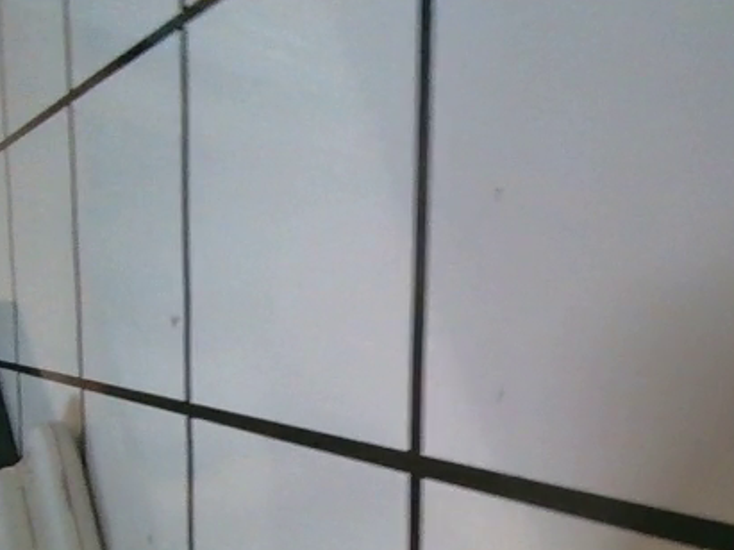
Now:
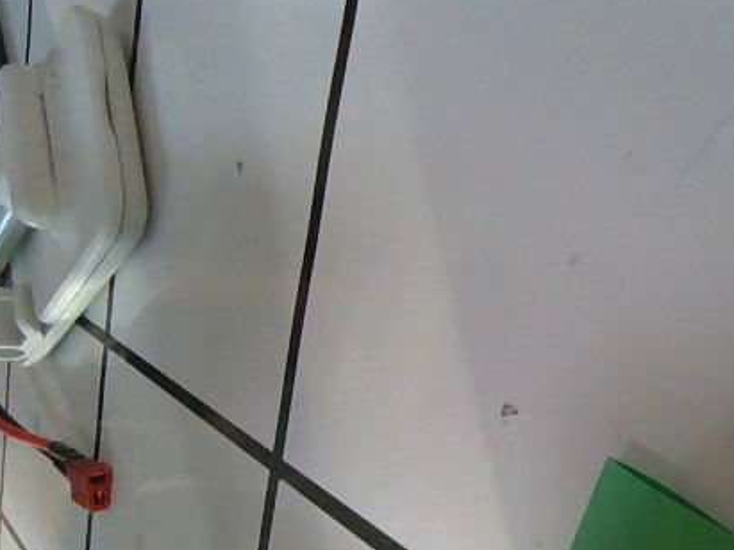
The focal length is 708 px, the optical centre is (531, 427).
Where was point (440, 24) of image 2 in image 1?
[231, 481]
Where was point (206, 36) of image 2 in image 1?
[121, 445]
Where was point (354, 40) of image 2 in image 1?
[194, 476]
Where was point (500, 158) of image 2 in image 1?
out of view
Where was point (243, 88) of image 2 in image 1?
[145, 487]
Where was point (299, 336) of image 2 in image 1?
out of view
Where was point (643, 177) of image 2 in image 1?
out of view
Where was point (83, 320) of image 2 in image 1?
out of view
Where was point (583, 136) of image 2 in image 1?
out of view
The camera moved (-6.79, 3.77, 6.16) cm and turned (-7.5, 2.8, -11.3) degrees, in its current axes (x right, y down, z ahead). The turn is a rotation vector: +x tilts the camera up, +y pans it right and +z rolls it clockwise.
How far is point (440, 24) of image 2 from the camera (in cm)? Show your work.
Match in image 1: (231, 481)
Lens distortion: small
Without the rotation = (231, 481) rotated by (7.5, -2.8, 11.3) degrees = (192, 324)
Parallax in y = 324 - 24 = 300 px
Pixels from centre = 324 - 427 = -103 px
Depth = (focal length * move down - pixels from centre * move ahead) / parallax = (708 * 3.77 - (-103) * 6.16) / 300 = (2669.16 - (-634.48)) / 300 = 3303.64 / 300 = 11.0 cm
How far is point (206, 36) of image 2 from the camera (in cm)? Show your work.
Match in image 1: (121, 445)
Lens distortion: small
Without the rotation = (121, 445) rotated by (7.5, -2.8, 11.3) degrees = (82, 264)
Parallax in y = 264 - 36 = 228 px
Pixels from centre = 264 - 427 = -163 px
Depth = (focal length * move down - pixels from centre * move ahead) / parallax = (708 * 3.77 - (-163) * 6.16) / 228 = (2669.16 - (-1004.08)) / 228 = 3673.24 / 228 = 16.1 cm
